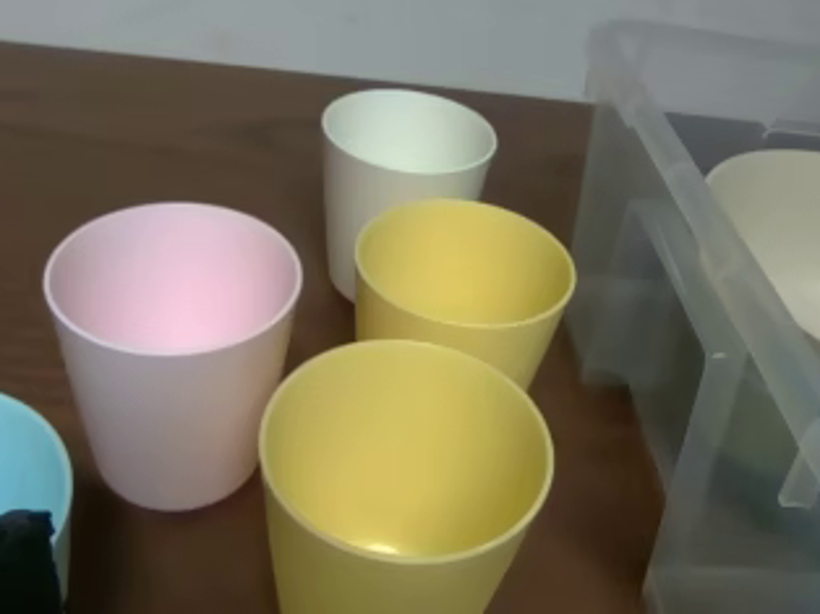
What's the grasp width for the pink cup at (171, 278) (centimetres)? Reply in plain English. Probably around 6.8 centimeters.
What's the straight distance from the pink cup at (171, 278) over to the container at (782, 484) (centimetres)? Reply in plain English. About 20.4 centimeters, straight-line.
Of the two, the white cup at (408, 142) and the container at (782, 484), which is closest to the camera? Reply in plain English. The container.
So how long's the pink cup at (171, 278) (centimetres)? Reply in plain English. Maybe 9.9 centimeters.
